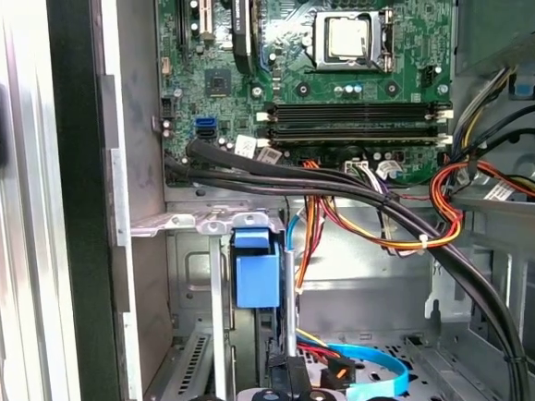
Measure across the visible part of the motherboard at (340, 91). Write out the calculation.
Physical size ~ 24.3 cm
Endpoints: (161, 91), (449, 91)
Size in the image = 449 - 161 = 288 px
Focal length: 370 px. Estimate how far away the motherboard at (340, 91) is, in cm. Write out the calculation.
Distance = focal length * physical size / size in the image = 370 * 24.3 / 288 = 31.2 cm
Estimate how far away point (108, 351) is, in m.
0.168
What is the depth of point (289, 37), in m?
0.302
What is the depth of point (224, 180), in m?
0.250
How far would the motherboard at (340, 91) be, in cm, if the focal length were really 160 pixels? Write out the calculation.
Distance = focal length * physical size / size in the image = 160 * 24.3 / 288 = 13.5 cm
